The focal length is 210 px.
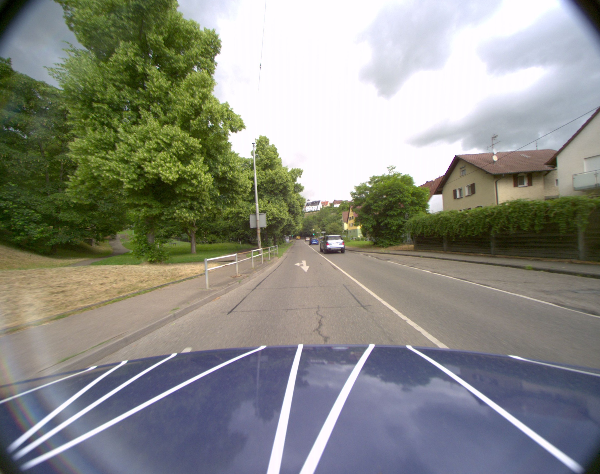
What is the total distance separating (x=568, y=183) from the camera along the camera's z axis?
624 inches

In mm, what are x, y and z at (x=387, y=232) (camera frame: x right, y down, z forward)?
(7801, -653, 19101)

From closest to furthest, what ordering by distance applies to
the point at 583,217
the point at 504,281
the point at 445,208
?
1. the point at 504,281
2. the point at 583,217
3. the point at 445,208

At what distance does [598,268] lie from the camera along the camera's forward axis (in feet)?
22.7

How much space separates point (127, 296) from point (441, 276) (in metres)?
10.5

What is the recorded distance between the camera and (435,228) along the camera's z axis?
13.7 metres

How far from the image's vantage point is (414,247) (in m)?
17.3

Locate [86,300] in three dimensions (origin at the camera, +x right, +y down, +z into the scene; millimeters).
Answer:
(-5595, 1588, 5488)

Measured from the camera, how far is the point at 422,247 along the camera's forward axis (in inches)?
613

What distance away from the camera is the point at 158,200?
11667mm

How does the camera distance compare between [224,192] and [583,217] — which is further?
[224,192]

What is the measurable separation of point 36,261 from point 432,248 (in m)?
32.5

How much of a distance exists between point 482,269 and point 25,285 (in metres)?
15.8

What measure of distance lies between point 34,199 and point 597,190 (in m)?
45.4

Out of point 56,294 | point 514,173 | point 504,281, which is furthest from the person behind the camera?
point 514,173

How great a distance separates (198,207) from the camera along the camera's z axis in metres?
9.46

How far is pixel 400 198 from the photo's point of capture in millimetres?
16535

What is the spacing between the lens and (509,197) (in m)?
20.5

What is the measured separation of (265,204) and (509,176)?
2477cm

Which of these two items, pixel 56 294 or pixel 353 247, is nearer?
pixel 56 294

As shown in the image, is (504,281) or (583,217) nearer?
(504,281)

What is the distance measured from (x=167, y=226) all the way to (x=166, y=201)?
1883cm

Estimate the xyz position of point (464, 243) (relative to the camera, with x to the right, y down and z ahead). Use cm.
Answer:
(931, 24, 1198)
